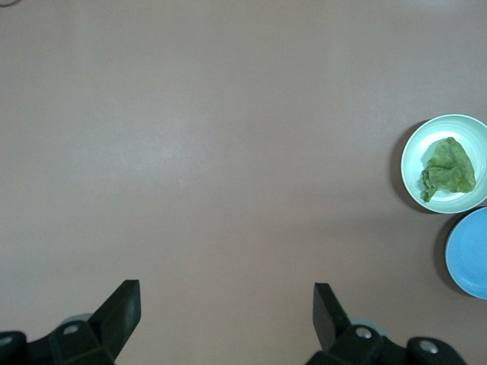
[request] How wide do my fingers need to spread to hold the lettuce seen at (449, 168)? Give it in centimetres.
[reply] approx. 9.4 cm
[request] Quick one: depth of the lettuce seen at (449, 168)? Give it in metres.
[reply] approx. 0.586 m
